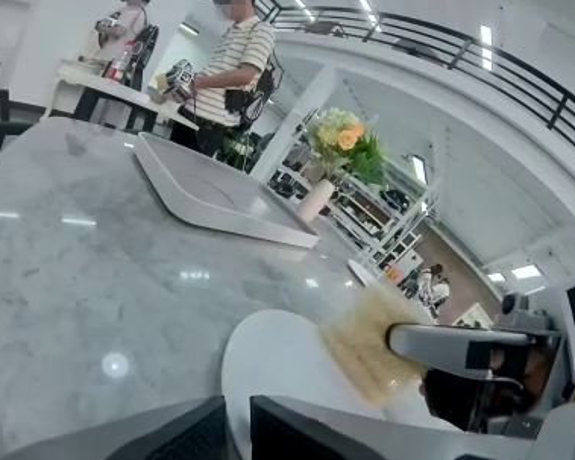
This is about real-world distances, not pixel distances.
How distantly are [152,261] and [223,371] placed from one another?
94 millimetres

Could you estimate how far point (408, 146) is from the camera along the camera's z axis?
4.057 m

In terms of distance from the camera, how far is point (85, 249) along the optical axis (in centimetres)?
11.2

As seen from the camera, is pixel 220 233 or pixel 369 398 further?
pixel 220 233

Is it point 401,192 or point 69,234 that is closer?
point 69,234

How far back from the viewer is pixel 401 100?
3.042 metres

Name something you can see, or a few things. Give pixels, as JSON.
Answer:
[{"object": "railed balcony", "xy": [461, 53]}]

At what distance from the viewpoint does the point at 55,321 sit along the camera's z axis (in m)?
0.066

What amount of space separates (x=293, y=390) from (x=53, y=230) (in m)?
0.193

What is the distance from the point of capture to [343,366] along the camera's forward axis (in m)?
0.176

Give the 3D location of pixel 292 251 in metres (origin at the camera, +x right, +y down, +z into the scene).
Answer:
(0.008, 0.033, 0.371)

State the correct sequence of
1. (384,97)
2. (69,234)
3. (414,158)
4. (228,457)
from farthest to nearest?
(414,158) > (384,97) > (69,234) > (228,457)

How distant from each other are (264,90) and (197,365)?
1529 mm

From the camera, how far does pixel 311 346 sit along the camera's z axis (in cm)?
17.3

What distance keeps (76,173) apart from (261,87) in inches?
54.10

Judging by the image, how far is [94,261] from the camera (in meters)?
0.110

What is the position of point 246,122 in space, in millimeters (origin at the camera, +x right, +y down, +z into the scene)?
(-222, -654, 1360)

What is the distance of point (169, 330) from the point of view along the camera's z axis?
108mm
